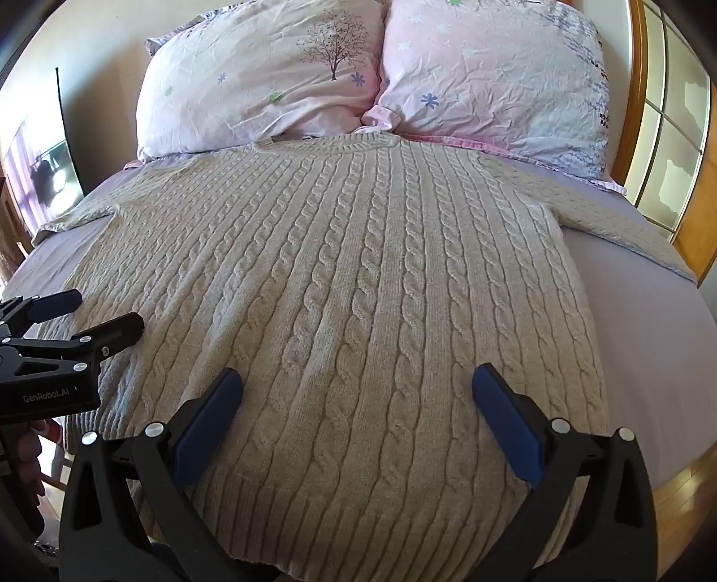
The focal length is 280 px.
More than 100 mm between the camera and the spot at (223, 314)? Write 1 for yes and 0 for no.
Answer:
1
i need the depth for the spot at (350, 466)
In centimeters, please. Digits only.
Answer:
9.5
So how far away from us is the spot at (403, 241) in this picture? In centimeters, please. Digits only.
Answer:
17.0
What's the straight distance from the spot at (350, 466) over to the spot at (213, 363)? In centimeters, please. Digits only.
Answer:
8.1
